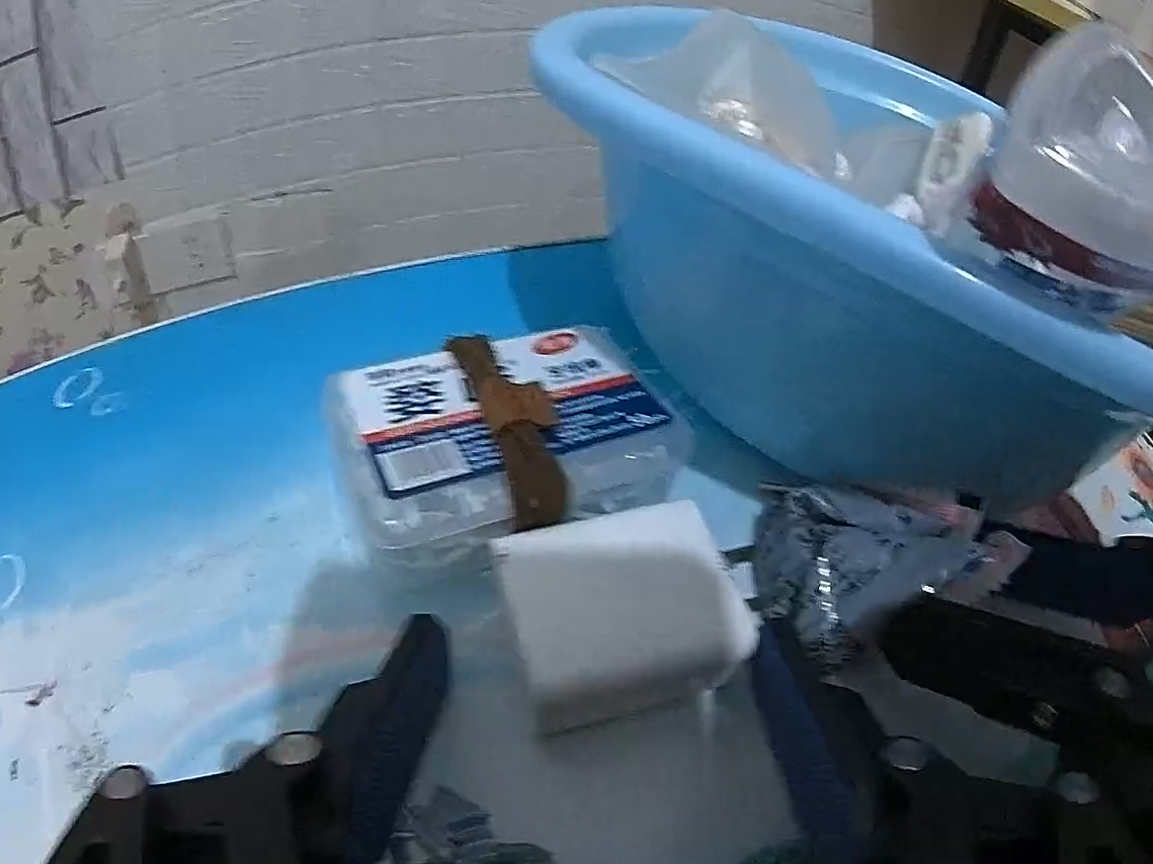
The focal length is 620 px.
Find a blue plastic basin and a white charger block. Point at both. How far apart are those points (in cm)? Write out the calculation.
Blue plastic basin: at (808, 317), depth ≈ 11.5 cm
White charger block: at (629, 613), depth ≈ 11.4 cm
Offset across the image ≈ 6.7 cm
Depth offset = 11.5 - 11.4 = 0.1 cm
Total distance = sqrt(offset across the image^2 + depth offset^2) = sqrt(6.7^2 + 0.1^2) = 6.7 cm
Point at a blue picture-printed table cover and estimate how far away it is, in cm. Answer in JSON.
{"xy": [105, 558], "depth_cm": 13.0}
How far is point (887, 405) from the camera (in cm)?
11.9
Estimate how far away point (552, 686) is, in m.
0.104
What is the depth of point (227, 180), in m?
0.544
